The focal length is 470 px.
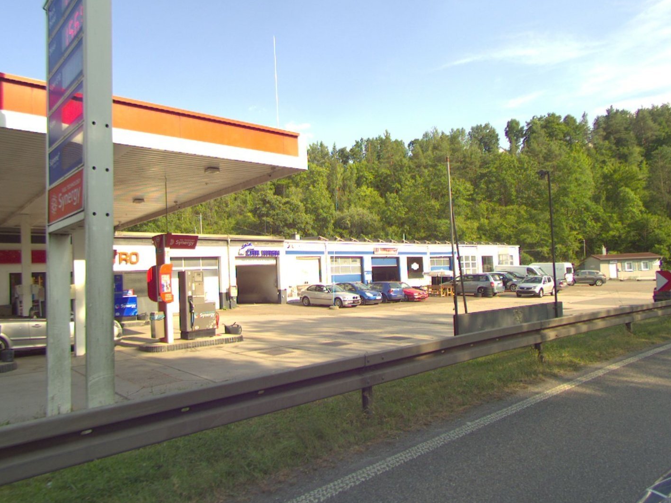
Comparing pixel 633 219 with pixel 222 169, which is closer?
pixel 222 169

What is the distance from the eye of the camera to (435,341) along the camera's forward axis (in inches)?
521

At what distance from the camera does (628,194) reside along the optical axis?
275 feet

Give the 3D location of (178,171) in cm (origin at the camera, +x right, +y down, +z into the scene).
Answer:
(-445, -218, 1300)

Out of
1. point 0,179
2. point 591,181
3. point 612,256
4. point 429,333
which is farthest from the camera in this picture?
point 591,181

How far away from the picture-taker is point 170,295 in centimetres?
1297

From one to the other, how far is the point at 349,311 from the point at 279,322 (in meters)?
6.01

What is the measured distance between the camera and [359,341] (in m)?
14.0

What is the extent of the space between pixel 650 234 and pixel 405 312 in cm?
7454

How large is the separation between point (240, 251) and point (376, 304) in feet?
30.0

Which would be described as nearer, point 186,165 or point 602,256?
point 186,165

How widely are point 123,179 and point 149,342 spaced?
4.67 meters

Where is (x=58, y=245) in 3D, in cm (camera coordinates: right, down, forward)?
(-388, -9, 622)

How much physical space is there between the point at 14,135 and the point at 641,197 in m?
93.2

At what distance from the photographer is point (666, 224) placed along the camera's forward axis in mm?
82047

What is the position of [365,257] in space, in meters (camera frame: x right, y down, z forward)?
(2.32, 0.45, 37.75)

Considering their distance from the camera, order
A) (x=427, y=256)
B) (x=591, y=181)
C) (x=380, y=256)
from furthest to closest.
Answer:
(x=591, y=181), (x=427, y=256), (x=380, y=256)

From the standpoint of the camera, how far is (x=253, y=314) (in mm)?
24661

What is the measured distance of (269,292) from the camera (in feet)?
108

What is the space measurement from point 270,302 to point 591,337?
23418mm

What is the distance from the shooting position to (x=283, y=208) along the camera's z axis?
77.0 meters

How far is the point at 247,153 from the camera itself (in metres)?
11.6
